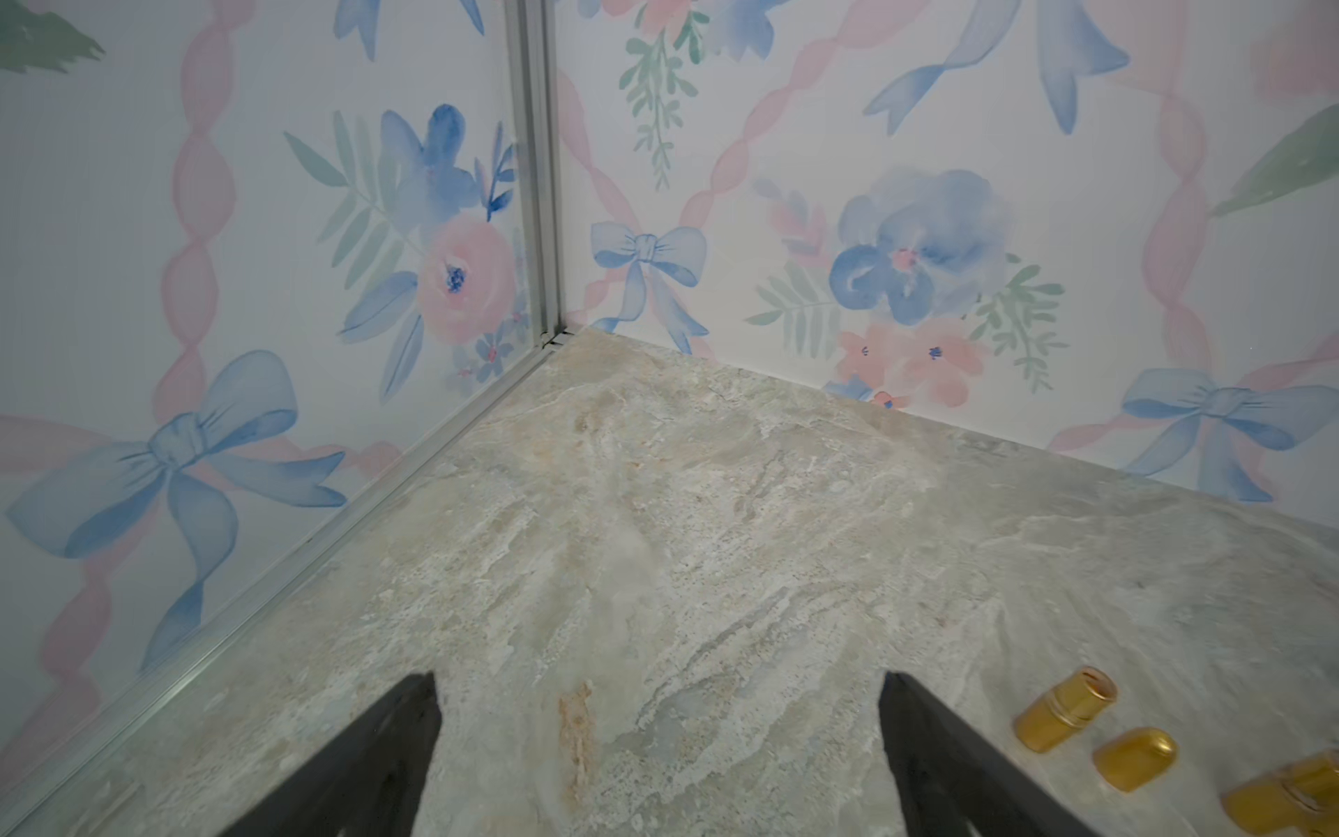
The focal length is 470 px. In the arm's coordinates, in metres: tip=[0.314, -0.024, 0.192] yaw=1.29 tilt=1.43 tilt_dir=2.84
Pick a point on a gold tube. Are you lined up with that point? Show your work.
Gold tube: at (1071, 704)
Where the gripper would land, going straight down: below the picture
Gap right in the picture ≈ 0.224 m
Gap up in the picture ≈ 0.068 m
Picture right, in the arm's axes = (cos(yaw), sin(yaw)) = (cos(1.29), sin(1.29)) = (0.277, 0.961)
Picture up, in the arm's axes = (-sin(yaw), cos(yaw)) = (-0.961, 0.277)
Move = gap right × picture right + gap up × picture up = 0.224 × (0.277, 0.961) + 0.068 × (-0.961, 0.277) = (-0.003, 0.234) m
Target = tip + move = (0.314, -0.024) + (-0.003, 0.234) = (0.311, 0.210) m
Length of the move = √((-0.003)² + 0.234²) = 0.234 m
Lined up (within 0.02 m)? 0.234 ≥ 0.02, so no
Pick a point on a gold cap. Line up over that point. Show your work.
Gold cap: at (1137, 757)
Where the gripper would land, going straight down: below the picture
Gap right in the picture ≈ 0.263 m
Gap up in the picture ≈ 0.055 m
Picture right, in the arm's axes = (cos(yaw), sin(yaw)) = (cos(1.29), sin(1.29)) = (0.277, 0.961)
Picture up, in the arm's axes = (-sin(yaw), cos(yaw)) = (-0.961, 0.277)
Move = gap right × picture right + gap up × picture up = 0.263 × (0.277, 0.961) + 0.055 × (-0.961, 0.277) = (0.020, 0.268) m
Target = tip + move = (0.314, -0.024) + (0.020, 0.268) = (0.334, 0.244) m
Length of the move = √(0.020² + 0.268²) = 0.269 m
Lined up to begin with (within 0.02 m)? 0.269 ≥ 0.02, so no
